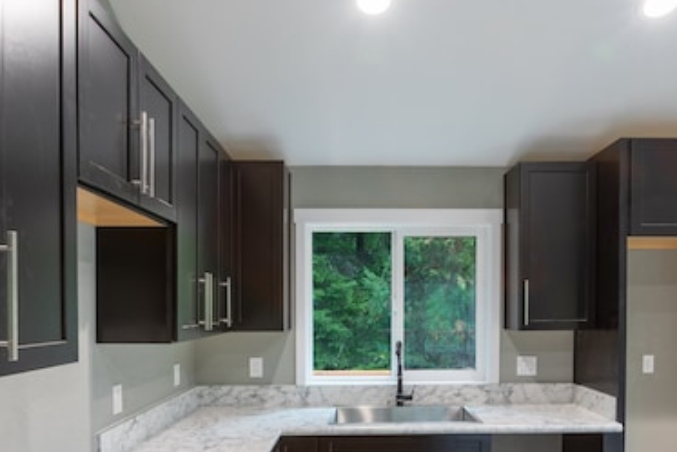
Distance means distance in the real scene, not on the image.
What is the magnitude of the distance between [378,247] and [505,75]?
1345 mm

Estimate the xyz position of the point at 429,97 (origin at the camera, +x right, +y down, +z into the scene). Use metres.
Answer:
(0.47, -0.66, 2.89)

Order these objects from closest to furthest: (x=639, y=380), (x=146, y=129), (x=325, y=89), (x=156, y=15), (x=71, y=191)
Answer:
(x=71, y=191) → (x=146, y=129) → (x=156, y=15) → (x=325, y=89) → (x=639, y=380)

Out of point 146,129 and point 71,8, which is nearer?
point 71,8

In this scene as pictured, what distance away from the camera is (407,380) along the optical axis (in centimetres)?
348

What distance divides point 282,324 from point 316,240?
71 centimetres

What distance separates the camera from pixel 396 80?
2784 millimetres

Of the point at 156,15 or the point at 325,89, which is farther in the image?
the point at 325,89

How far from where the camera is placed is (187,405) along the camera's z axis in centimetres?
309

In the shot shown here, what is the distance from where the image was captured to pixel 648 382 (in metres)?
3.35

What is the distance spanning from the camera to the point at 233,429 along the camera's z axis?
2.71 meters

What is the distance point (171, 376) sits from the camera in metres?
2.92

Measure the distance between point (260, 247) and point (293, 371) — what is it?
0.86m

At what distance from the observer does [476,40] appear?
101 inches

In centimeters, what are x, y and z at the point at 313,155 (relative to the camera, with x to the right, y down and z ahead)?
(-16, -43, 340)

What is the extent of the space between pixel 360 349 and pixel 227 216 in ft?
4.10

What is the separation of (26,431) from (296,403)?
192cm

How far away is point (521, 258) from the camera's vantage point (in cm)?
317

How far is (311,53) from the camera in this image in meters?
2.62

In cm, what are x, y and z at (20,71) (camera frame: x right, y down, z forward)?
(-64, -31, 112)

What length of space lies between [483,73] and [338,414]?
2106 mm

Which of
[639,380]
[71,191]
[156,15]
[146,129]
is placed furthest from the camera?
[639,380]

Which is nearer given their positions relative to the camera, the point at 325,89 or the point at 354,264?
the point at 325,89
